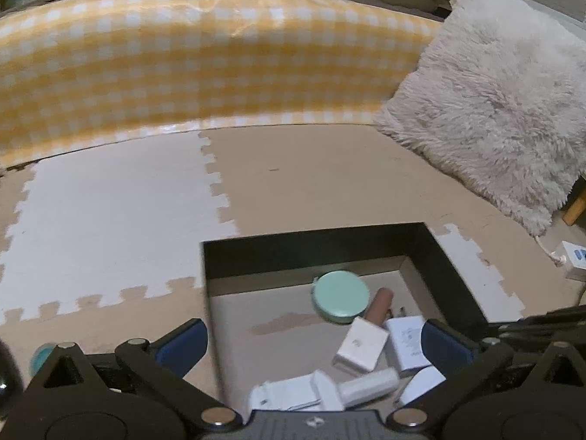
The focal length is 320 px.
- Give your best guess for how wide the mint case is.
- 5.1 cm
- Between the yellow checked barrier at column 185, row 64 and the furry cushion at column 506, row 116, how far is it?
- 46.7 cm
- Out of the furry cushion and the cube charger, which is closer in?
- The cube charger
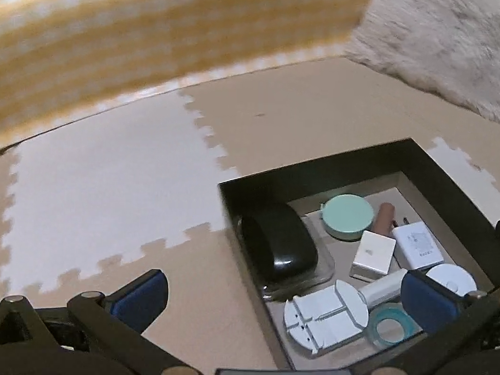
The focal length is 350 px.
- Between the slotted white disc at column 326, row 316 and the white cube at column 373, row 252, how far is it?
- 7.2 cm
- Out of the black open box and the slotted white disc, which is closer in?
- The slotted white disc
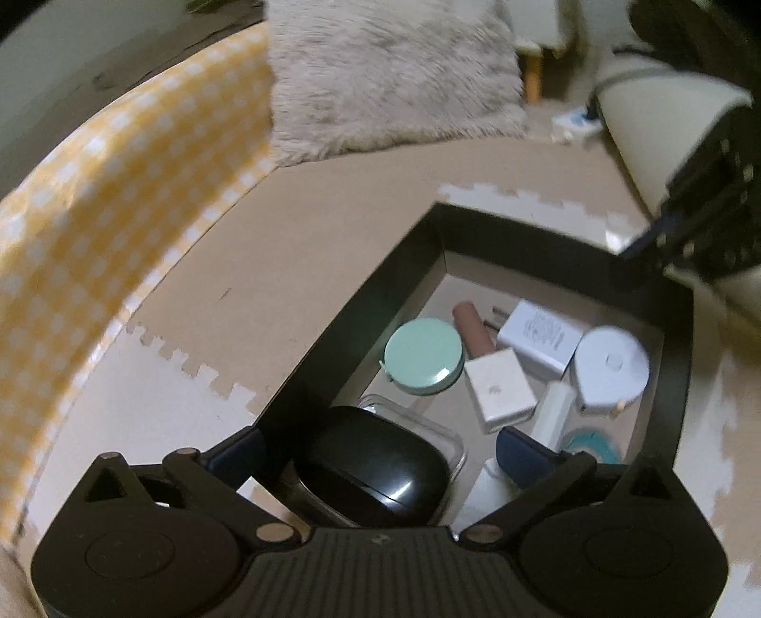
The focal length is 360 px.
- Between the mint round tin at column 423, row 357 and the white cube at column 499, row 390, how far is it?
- 5.2 cm
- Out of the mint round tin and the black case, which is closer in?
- The black case
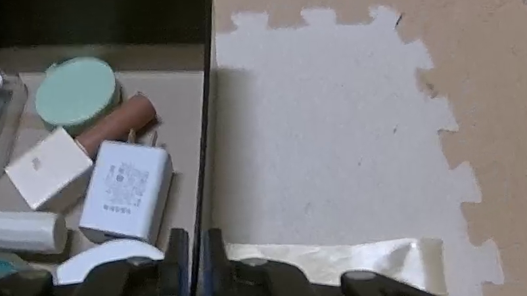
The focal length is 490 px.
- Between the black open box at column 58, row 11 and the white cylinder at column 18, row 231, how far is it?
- 12.0 cm
